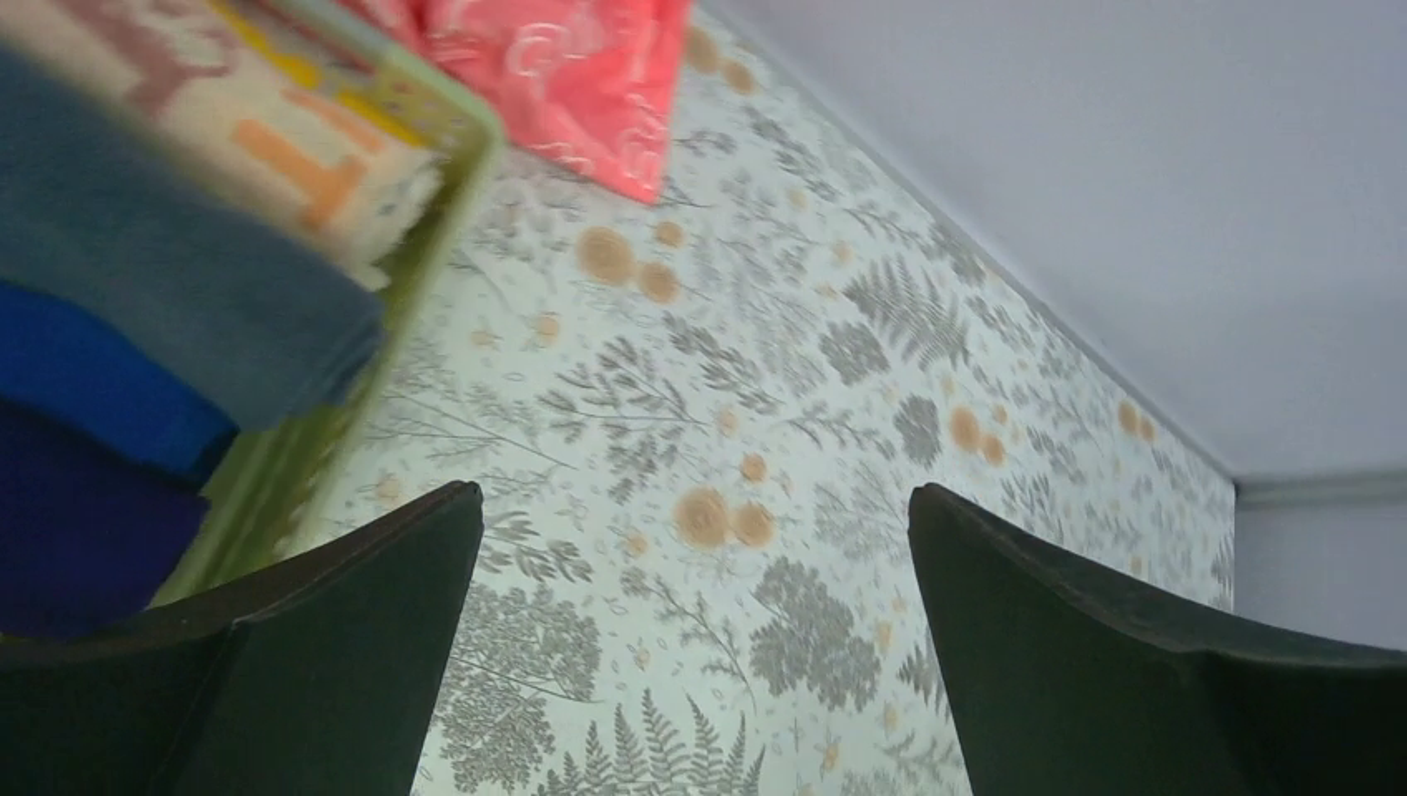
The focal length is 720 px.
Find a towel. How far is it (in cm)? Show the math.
Pixel: (231, 305)
Opposite edges: (106, 322), (197, 187)
Apparent size = sqrt((197 - 106)^2 + (322 - 187)^2) = 163 px
Physical size ≈ 5.8 cm
Depth = focal length * physical size / apparent size = 720 * 5.8 / 163 = 25.6 cm
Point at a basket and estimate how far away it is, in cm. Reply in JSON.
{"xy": [266, 490], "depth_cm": 32.5}
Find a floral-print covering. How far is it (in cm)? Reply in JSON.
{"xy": [701, 368], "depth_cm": 48.9}
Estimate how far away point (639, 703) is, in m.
0.418
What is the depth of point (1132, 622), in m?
0.078
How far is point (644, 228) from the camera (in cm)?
48.7
